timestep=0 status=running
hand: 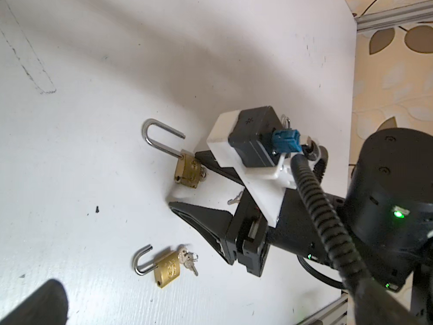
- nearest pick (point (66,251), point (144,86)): point (66,251)
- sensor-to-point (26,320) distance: 0.079 m
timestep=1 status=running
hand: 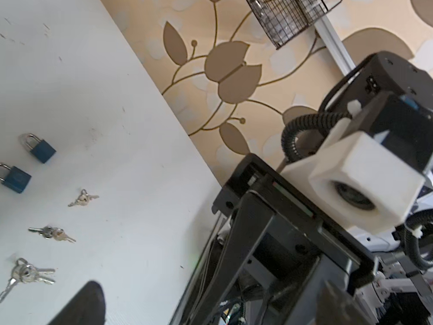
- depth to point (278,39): 0.530 m
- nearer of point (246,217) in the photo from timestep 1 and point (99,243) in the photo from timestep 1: point (246,217) in the photo from timestep 1
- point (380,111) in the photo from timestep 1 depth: 0.116 m
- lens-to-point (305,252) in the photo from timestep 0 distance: 0.242 m
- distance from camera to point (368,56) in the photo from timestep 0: 0.854 m
